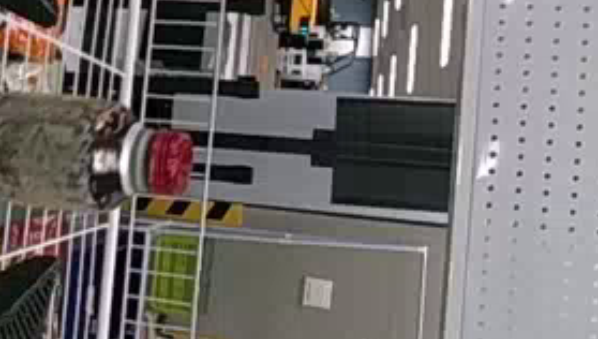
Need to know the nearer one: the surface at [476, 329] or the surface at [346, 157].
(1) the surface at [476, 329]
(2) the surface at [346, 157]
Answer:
(1) the surface at [476, 329]
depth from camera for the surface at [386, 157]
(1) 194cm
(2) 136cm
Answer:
(2) 136cm
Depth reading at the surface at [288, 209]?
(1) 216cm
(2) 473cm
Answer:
(1) 216cm
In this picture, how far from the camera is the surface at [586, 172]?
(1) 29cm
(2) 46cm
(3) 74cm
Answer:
(2) 46cm
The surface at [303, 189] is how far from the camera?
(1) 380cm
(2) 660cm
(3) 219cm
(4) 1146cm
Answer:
(3) 219cm
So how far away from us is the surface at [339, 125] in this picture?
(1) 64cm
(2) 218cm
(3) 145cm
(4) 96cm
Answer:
(3) 145cm
